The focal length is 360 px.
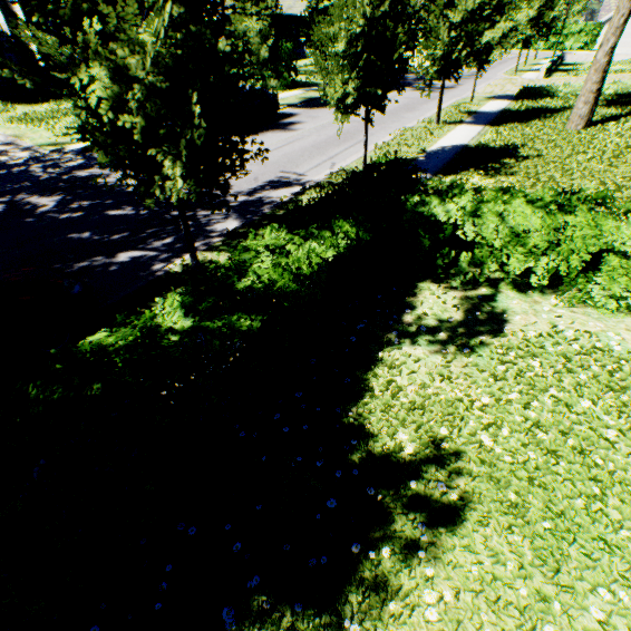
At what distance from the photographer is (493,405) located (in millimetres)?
4349

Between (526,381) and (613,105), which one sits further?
(613,105)

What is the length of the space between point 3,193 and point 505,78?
36.4m

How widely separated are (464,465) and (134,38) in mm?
5681

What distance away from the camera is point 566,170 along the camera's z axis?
427 inches

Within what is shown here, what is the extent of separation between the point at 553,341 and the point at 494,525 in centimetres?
287

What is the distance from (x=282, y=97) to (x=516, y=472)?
27458mm

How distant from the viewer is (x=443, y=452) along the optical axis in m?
3.99

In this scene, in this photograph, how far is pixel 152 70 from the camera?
4.08m

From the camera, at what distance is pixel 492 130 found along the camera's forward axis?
1592cm

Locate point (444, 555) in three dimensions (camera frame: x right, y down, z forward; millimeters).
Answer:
(1148, 2121, 3213)

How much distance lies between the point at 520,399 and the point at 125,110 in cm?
637

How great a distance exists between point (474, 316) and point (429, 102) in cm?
2228

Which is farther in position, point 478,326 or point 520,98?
point 520,98

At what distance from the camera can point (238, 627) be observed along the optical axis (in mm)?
3043

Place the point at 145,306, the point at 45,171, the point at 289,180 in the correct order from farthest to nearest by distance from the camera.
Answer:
the point at 45,171, the point at 289,180, the point at 145,306

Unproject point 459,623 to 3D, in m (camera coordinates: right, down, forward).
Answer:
(1.14, 2.42, 2.88)

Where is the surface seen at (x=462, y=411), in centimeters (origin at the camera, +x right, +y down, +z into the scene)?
(182, 118, 441)

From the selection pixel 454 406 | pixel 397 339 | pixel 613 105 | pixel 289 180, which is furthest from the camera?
pixel 613 105

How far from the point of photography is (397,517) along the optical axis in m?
3.57

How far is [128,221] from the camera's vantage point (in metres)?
9.90

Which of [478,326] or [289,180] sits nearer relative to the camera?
[478,326]

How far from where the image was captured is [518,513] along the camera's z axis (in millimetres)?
3333
